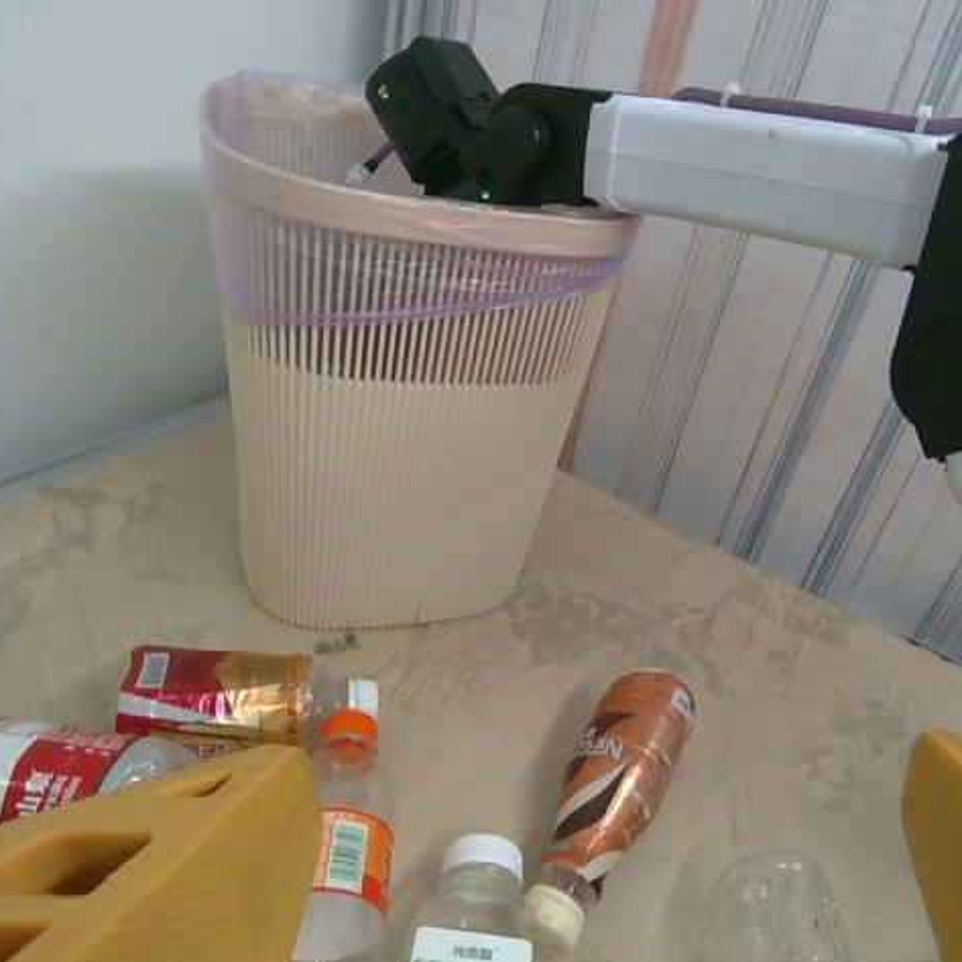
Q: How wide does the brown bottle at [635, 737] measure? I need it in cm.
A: Around 4.9 cm across.
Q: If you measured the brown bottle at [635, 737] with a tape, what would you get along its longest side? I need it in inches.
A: About 6.3 in, I think.
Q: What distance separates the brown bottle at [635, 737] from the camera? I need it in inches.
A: The camera is 17.6 in from the brown bottle at [635, 737].
